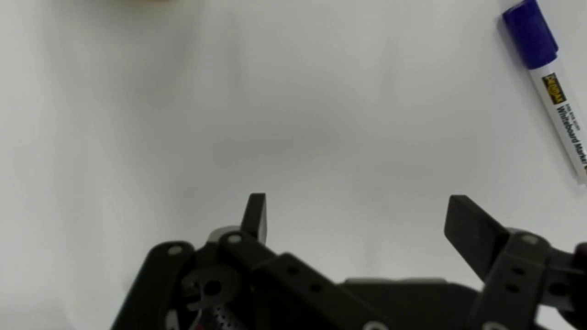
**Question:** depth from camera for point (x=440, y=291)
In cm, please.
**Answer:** approx. 9.3 centimetres

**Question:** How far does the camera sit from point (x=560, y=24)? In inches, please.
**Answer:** approx. 8.1 inches

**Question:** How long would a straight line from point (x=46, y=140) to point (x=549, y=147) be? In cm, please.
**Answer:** approx. 34.7 centimetres

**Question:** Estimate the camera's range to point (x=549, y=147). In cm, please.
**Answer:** approx. 22.8 centimetres

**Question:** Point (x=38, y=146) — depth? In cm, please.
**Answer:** approx. 23.8 centimetres

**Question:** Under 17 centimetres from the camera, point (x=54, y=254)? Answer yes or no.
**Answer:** no

